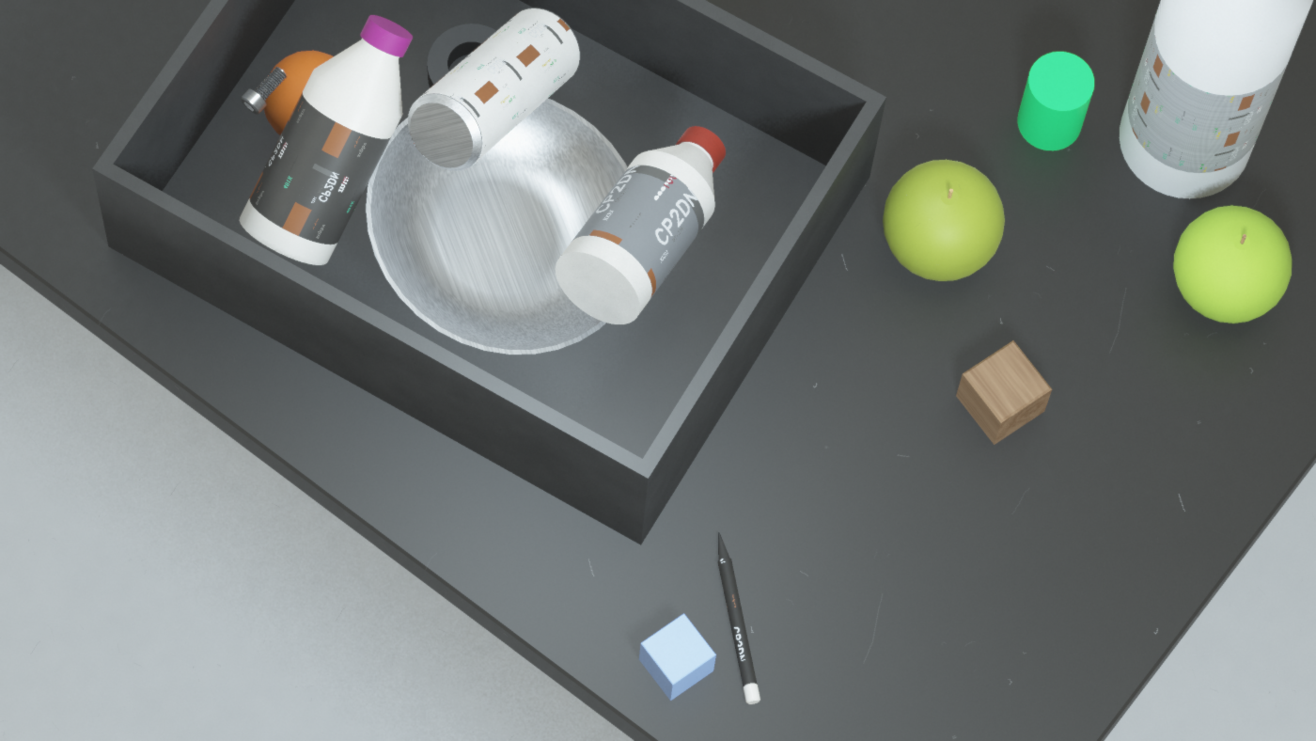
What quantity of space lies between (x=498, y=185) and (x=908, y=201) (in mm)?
263

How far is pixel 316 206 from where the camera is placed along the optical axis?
256.1cm

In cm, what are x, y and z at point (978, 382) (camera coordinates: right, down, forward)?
(20.3, 0.7, 261.3)

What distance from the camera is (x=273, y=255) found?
8.336ft

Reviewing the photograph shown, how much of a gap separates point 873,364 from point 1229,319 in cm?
23.1

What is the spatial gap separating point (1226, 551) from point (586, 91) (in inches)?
20.37

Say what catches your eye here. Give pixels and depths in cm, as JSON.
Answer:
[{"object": "can", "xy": [493, 89], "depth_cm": 255.0}, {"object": "block", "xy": [1003, 392], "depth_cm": 261.1}]

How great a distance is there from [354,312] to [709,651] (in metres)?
0.30

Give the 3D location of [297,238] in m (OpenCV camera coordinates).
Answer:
(-0.225, -0.082, 2.567)

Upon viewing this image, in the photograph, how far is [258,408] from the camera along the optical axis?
8.631 ft

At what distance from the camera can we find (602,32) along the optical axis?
2.72 m

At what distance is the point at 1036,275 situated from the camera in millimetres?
2688

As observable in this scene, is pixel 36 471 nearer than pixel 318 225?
No

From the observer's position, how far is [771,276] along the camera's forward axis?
2.55m

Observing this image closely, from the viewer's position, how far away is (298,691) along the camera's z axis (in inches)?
131.64

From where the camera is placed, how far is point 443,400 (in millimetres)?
2574

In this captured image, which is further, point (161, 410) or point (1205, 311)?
point (161, 410)

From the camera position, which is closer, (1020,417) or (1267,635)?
(1020,417)
